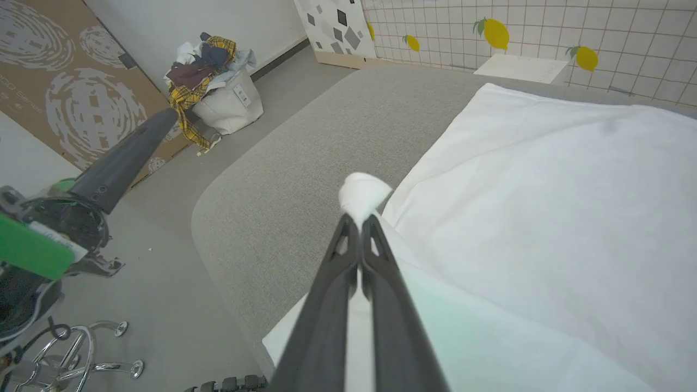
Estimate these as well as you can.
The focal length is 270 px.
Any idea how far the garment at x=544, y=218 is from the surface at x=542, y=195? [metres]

Somewhere around 0.024 m.

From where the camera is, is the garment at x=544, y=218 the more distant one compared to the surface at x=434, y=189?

no

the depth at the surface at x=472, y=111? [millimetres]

Approximately 347 mm.

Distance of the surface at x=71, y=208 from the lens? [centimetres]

I'd estimate 14.5 cm.

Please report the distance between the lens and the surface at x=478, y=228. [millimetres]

Estimated at 237 mm.

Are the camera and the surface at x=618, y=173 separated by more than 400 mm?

no

